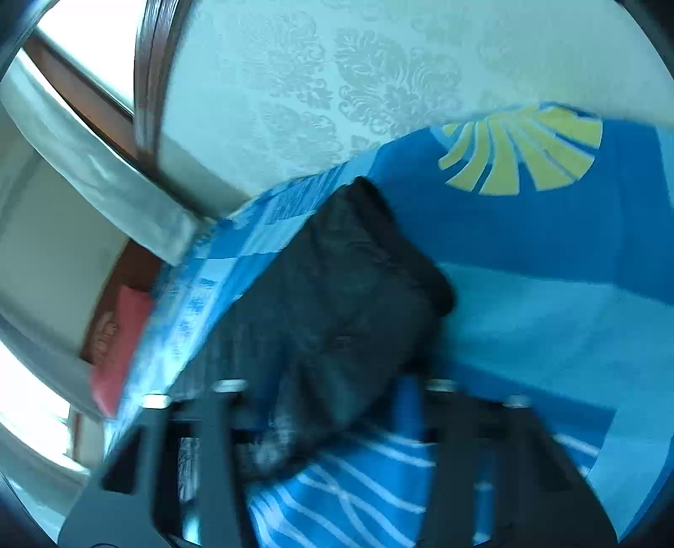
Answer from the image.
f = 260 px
How far does the surface at (542, 349) sit from the surface at (202, 231)? [metres] -> ~0.609m
Compute the depth of the surface at (198, 258) in camera coordinates. [metres] -> ~0.616m
In this picture, how far from the camera is the surface at (530, 159)? [metres] -> ~0.096m
If you stretched a string from the surface at (530, 159) straight to the surface at (198, 258), how long would it be? [metres] -> ~0.700m
Judging from the image, how far is the surface at (291, 120) from the surface at (234, 84)? [metres] -> ~0.089m
How far is the surface at (291, 120) from me, looking through this camera? [metres] -> ~0.251m
Can you tell if the surface at (542, 349) is closer to the camera than the surface at (234, 84)? -> yes
